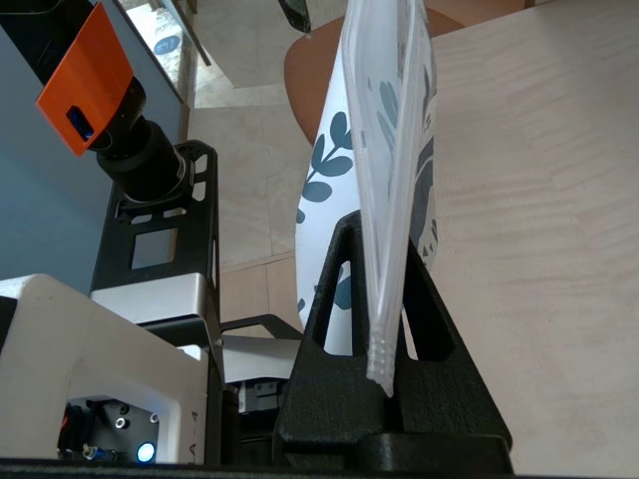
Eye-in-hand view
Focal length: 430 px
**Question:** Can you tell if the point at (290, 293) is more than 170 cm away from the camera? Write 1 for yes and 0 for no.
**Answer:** 0

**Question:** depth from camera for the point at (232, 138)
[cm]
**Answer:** 163.4 cm

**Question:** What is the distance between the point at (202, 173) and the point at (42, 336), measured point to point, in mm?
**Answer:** 384 mm

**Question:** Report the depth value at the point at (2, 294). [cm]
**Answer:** 23.8 cm

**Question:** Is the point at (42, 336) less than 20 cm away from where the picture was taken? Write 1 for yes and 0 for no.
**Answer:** 0

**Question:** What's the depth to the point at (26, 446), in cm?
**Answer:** 22.8 cm

